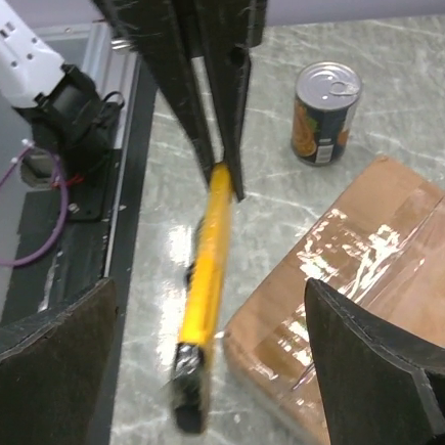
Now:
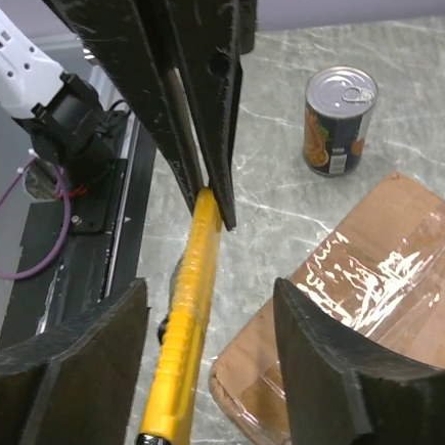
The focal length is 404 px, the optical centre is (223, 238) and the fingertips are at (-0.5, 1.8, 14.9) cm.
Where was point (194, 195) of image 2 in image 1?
[210, 169]
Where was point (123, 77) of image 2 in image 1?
[156, 66]
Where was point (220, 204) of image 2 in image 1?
[233, 177]
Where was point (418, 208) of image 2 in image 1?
[404, 186]
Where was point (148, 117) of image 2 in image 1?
[174, 100]
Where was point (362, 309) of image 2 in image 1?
[358, 274]
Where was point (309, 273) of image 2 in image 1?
[309, 245]
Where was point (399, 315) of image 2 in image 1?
[389, 279]
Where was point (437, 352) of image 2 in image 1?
[422, 309]
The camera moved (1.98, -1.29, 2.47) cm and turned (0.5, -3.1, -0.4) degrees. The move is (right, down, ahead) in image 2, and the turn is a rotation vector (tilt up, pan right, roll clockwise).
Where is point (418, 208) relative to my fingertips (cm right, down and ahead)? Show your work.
Same point in image 1: (404, 186)
Lens distortion: small
With the camera's turn undone = (404, 186) rotated by (-0.5, 3.1, 0.4) degrees = (431, 190)
Shift in y = 190 − 208 = -18 px
Pixels from centre = 190 − 238 = -48 px
Depth = (focal length × move down − pixels from centre × move ahead) / shift = (404 × (-1.29) − (-48) × 2.47) / (-18) = (-521.16 − (-118.56)) / (-18) = -402.6 / (-18) = 22.4 cm
Right of the camera = (x − centre x) × depth / focal length = (418 − 223) × 22.4 / 404 = 10.8 cm
Down from the camera = (y − centre y) × depth / focal length = (208 − 238) × 22.4 / 404 = -1.7 cm
Offset = (right, down, depth) − fingertips = (10.8, -1.7, 22.4) − (-0.5, 1.8, 14.9) = (11.3, -3.5, 7.5) cm
Between the fingers? no
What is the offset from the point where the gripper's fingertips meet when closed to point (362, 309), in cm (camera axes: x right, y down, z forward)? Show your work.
Same point in image 1: (358, 274)
Lens distortion: small
With the camera's turn undone = (358, 274) rotated by (-0.5, 3.1, 0.4) degrees = (383, 279)
Shift in y = 279 − 309 = -30 px
Pixels from centre = 279 − 238 = 41 px
Depth = (focal length × move down − pixels from centre × move ahead) / shift = (404 × (-1.29) − 41 × 2.47) / (-30) = (-521.16 − 101.27) / (-30) = -622.43 / (-30) = 20.7 cm
Right of the camera = (x − centre x) × depth / focal length = (362 − 223) × 20.7 / 404 = 7.1 cm
Down from the camera = (y − centre y) × depth / focal length = (309 − 238) × 20.7 / 404 = 3.6 cm
Offset = (right, down, depth) − fingertips = (7.1, 3.6, 20.7) − (-0.5, 1.8, 14.9) = (7.6, 1.8, 5.8) cm
Between the fingers? no
